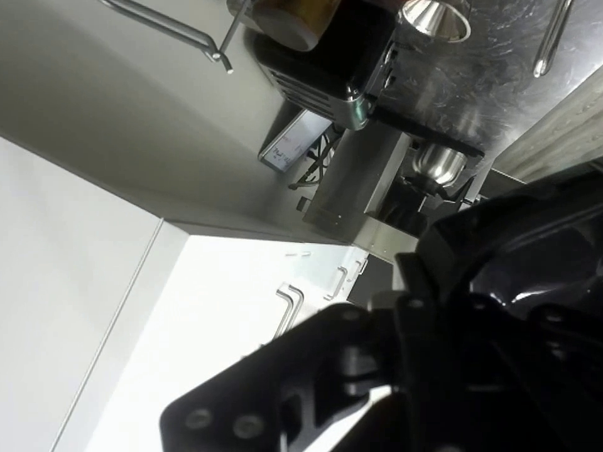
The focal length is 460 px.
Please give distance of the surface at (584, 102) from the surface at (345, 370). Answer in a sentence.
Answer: The distance from the surface at (584, 102) to the surface at (345, 370) is 126.1 in.
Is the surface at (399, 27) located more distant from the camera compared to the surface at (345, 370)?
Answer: yes
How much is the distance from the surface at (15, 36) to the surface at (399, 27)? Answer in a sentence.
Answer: A string stretched from the surface at (15, 36) to the surface at (399, 27) would measure 26.5 in.
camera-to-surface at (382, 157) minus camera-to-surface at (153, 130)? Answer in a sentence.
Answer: From the camera, the surface at (382, 157) is more distant than the surface at (153, 130) by 31.3 in.
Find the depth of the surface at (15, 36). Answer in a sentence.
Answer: From the viewpoint of this photo, the surface at (15, 36) is 20.7 in away.
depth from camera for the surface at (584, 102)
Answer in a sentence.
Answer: The surface at (584, 102) lies at roughly 106.4 in from the camera.
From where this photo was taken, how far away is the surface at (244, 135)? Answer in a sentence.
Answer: From the viewpoint of this photo, the surface at (244, 135) is 46.3 in away.
